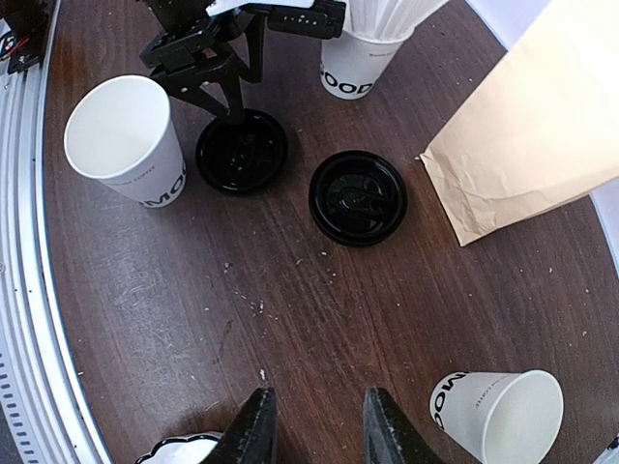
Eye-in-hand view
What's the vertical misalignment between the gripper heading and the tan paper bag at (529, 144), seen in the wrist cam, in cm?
up 6.4 centimetres

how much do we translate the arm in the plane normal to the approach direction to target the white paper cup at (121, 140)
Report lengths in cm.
left 13.6 centimetres, up 6.5 centimetres

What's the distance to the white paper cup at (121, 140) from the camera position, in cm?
~19.5 centimetres

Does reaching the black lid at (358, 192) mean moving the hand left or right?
right

